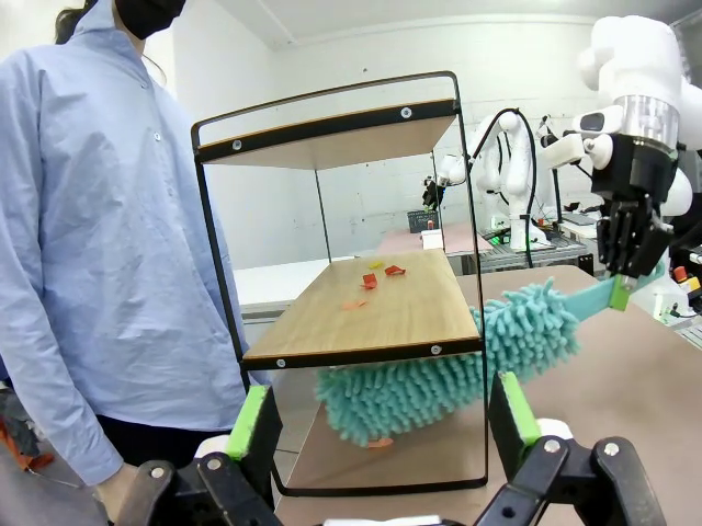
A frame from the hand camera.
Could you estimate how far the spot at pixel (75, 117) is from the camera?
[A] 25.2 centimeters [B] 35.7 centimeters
[B] 35.7 centimeters
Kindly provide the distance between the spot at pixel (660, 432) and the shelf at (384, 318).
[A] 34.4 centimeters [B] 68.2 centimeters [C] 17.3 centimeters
[A] 34.4 centimeters
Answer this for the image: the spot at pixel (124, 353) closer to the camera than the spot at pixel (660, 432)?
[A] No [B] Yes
[A] No
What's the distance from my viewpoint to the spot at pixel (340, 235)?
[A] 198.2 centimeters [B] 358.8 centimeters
[B] 358.8 centimeters
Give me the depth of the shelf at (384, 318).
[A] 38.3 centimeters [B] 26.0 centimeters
[A] 38.3 centimeters
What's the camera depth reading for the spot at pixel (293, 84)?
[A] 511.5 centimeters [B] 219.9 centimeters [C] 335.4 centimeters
[C] 335.4 centimeters
